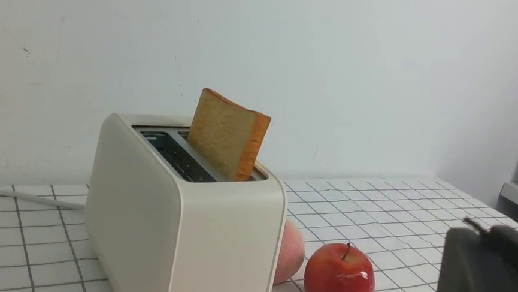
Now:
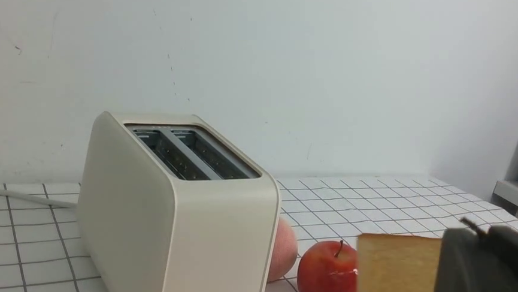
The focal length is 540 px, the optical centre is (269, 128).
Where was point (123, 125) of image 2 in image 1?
[130, 127]
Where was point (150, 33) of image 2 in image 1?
[157, 36]
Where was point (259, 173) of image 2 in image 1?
[266, 175]
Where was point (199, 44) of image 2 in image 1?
[205, 46]
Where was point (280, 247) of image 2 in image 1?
[287, 249]
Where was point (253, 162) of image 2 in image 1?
[259, 164]
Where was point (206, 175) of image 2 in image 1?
[213, 178]
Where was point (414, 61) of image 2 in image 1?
[420, 63]
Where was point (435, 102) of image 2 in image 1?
[442, 104]
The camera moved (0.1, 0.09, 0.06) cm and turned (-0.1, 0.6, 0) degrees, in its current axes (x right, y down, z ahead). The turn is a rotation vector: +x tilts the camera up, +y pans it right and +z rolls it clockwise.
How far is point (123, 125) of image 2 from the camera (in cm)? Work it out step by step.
In image 1: (130, 127)
Lens distortion: small
Without the rotation = (130, 127) rotated by (0.1, -0.6, 0) degrees = (124, 126)
Parallax in x = 124 − 123 = 1 px, too small to triangulate
Estimated depth ≈ 57.0 cm
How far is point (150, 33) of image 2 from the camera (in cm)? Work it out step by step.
In image 1: (157, 36)
Lens distortion: small
Without the rotation = (157, 36) rotated by (0.1, -0.6, 0) degrees = (151, 35)
Parallax in y = 35 − 33 = 2 px, too small to triangulate
Estimated depth ≈ 78.8 cm
